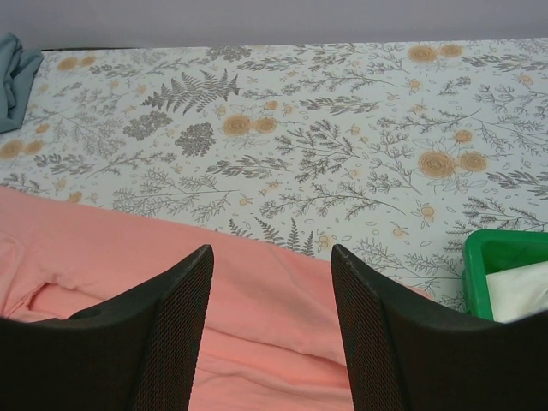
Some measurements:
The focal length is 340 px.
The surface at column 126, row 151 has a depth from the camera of 0.474 m.
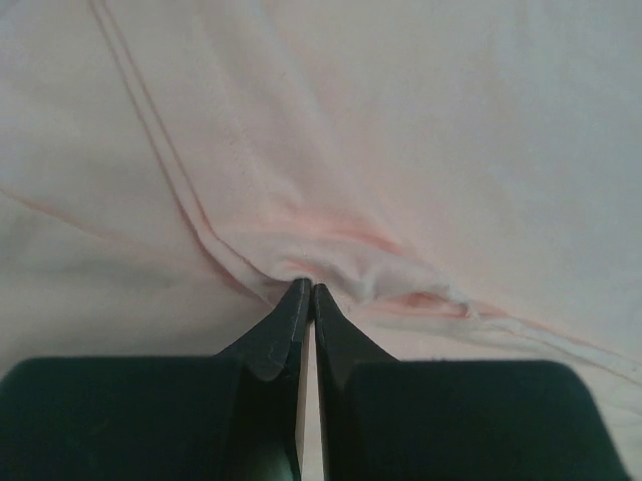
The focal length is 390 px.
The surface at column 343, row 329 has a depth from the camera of 0.096 m.
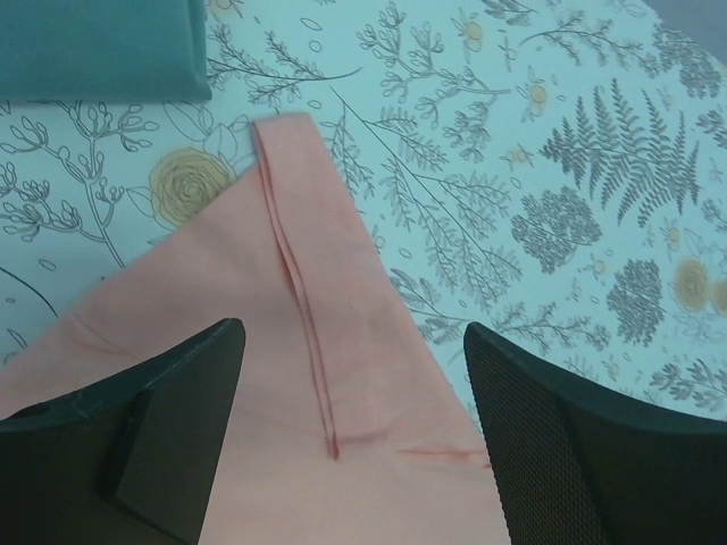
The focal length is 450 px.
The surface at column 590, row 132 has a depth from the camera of 0.297 m.
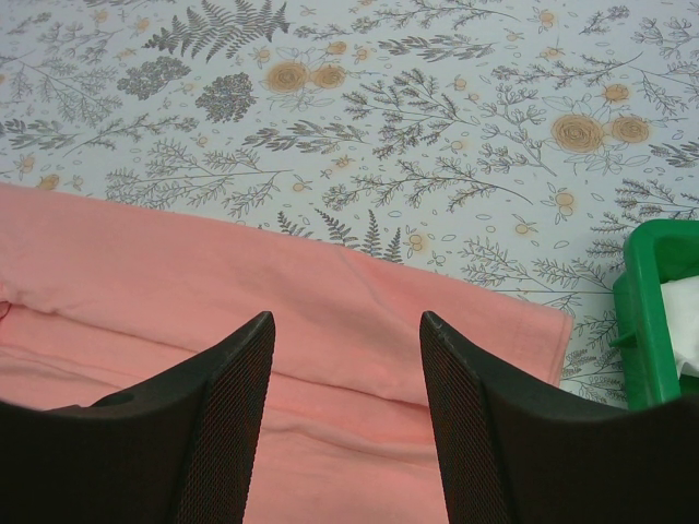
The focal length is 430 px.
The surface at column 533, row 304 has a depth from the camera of 0.278 m.
